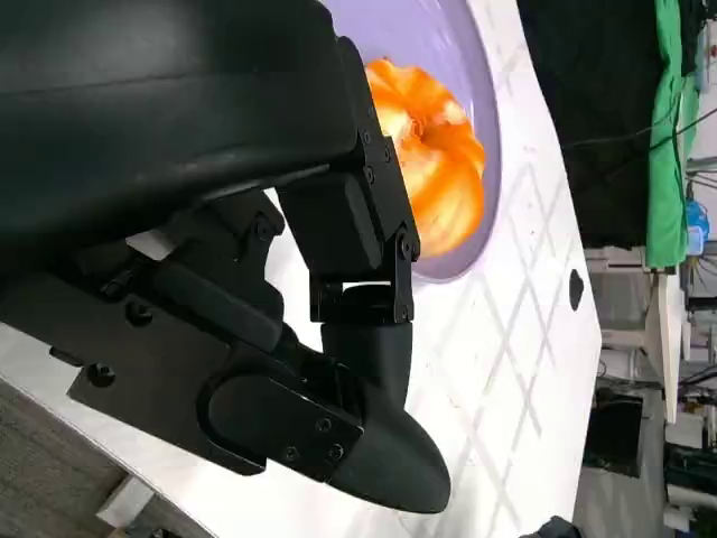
If I drew a straight line from the spot at pixel column 430, row 225 to the bread @ column 437, row 157, how long would it be? Report lengths in centimetres. Digits only. If it isn't there, say can't see it. Answer: 3.7
How far is the spot at pixel column 437, row 210 from me, looking through this camera? Report lengths in centimetres. Digits only. Answer: 23.0
